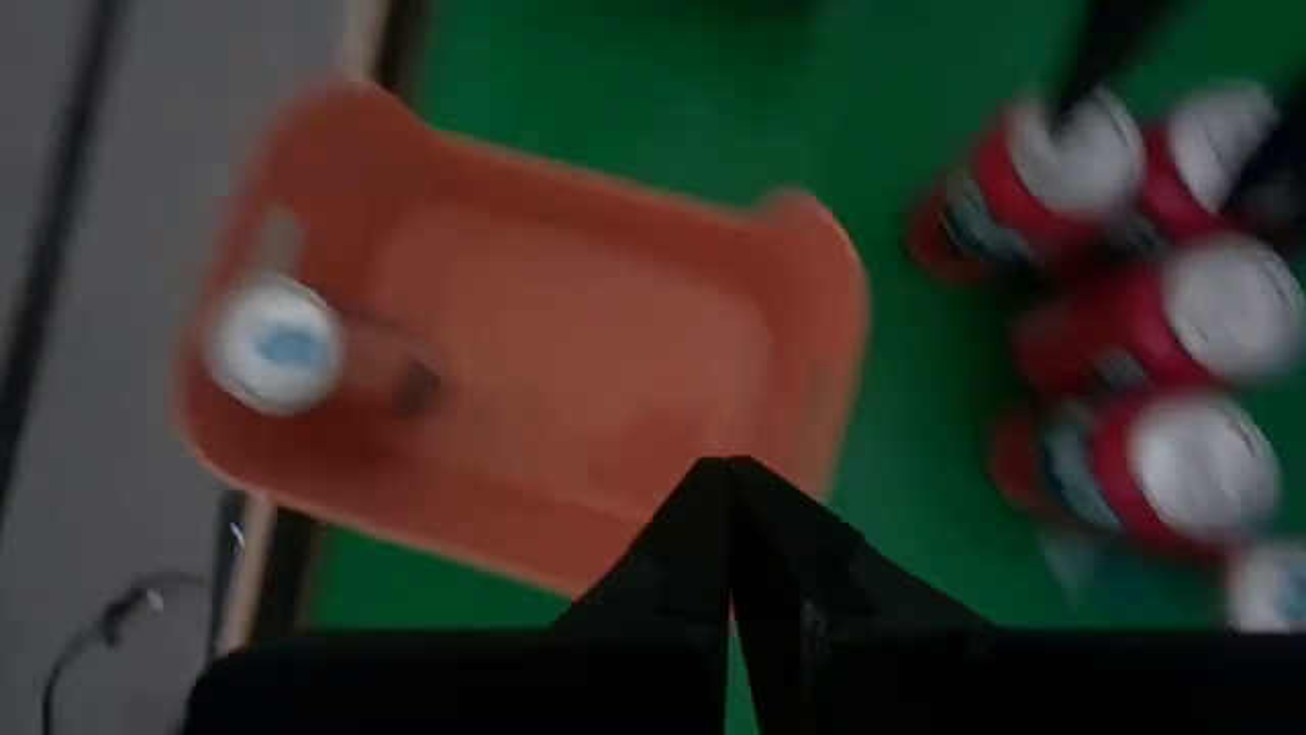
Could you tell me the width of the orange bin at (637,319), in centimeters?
19.0
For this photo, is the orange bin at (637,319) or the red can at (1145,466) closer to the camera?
red can
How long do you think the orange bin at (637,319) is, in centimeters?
27.3
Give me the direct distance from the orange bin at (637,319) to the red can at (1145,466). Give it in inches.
10.1
